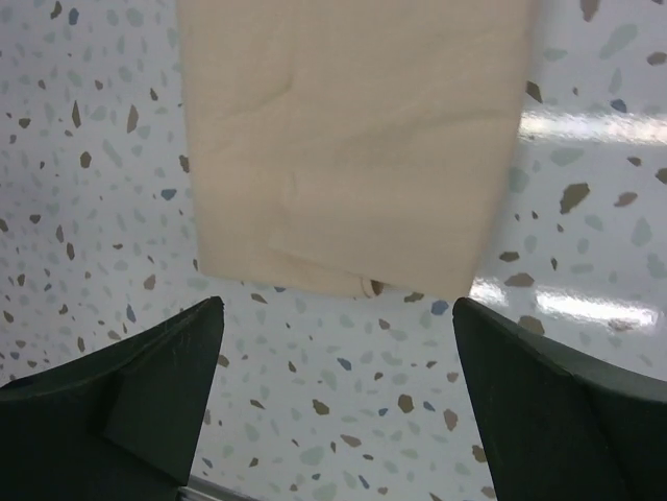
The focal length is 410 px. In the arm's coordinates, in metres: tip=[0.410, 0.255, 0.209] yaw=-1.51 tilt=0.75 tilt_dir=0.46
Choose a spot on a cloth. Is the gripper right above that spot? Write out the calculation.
Cloth: at (352, 124)
Going straight down, the gripper lands at: (414, 242)
Error right in the image ~ -0.048 m
Error up in the image ~ 0.082 m
Image right, in the arm's axes = (cos(yaw), sin(yaw)) = (cos(-1.51), sin(-1.51)) = (0.061, -0.998)
Image up, in the arm's axes = (-sin(yaw), cos(yaw)) = (0.998, 0.061)
Move = error right * image right + error up * image up = -0.048 * (0.061, -0.998) + 0.082 * (0.998, 0.061) = (0.079, 0.053) m
New position = tip + move = (0.410, 0.255) + (0.079, 0.053) = (0.489, 0.308) m
Length of the move = sqrt(0.079**2 + 0.053**2) = 0.095 m
Lined up (within 0.02 m)? 0.095 >= 0.02, so no
